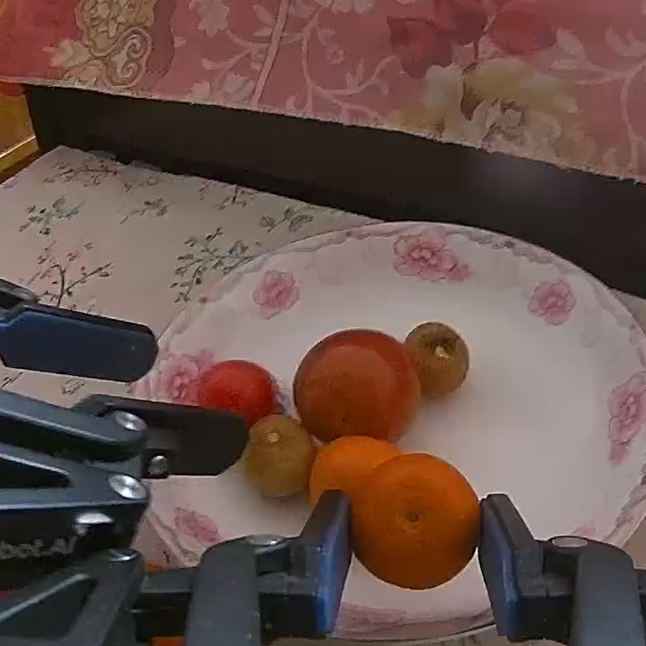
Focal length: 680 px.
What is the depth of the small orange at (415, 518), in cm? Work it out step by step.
Actual size ≈ 2.8 cm
Edges: (415, 453), (415, 588)
Size in pixels = 588 - 453 = 135 px
Distance = focal length × actual size / size in pixels = 680 × 2.8 / 135 = 14.1 cm
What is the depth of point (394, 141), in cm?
31.6
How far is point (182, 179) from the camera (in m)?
0.385
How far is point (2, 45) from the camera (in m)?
0.372
